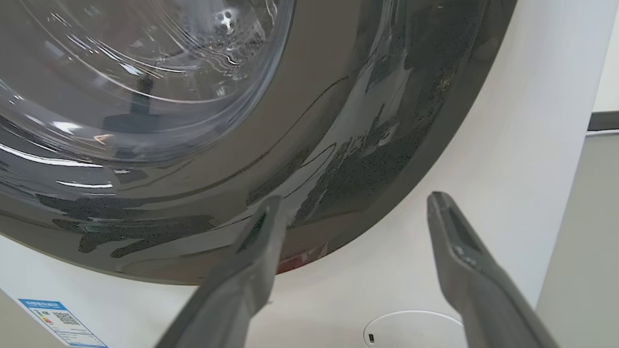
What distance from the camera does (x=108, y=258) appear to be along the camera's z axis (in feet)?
1.005

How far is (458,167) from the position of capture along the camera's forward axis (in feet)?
0.742

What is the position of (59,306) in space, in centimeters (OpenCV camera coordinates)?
(-30.4, 16.1, 46.9)

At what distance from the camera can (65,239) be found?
1.007 ft

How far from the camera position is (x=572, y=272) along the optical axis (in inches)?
19.04

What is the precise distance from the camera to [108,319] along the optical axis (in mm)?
467

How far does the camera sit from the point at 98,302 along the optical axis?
0.444 metres

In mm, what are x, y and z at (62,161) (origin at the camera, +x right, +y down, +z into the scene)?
(-197, -10, 299)

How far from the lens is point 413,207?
0.864 ft

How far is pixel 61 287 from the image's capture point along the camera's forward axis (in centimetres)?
43.9

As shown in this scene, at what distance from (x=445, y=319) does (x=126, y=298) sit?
1.156ft

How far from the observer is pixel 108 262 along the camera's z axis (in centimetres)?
30.7

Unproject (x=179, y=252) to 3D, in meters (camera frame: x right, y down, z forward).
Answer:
(-0.100, 0.061, 0.291)
